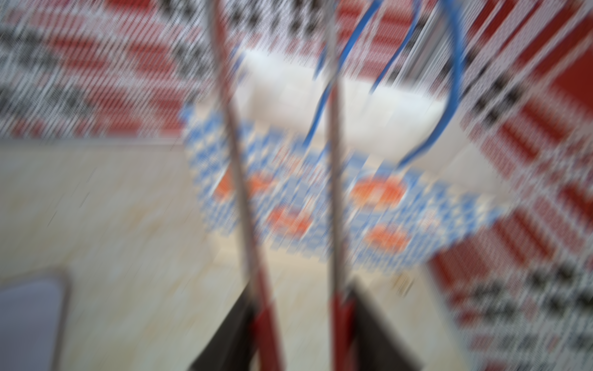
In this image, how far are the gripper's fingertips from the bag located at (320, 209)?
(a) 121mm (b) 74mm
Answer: a
